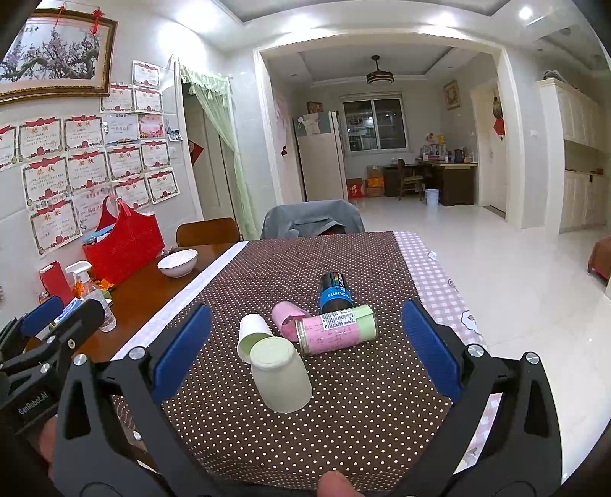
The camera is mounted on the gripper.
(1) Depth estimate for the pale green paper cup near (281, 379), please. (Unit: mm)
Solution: 249
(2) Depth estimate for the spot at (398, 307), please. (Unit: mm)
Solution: 455
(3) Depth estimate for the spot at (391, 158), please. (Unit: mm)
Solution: 4815
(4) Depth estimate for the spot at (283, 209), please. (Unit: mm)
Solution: 1211
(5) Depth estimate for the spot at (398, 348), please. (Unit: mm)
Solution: 352
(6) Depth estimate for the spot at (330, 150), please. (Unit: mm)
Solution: 3800
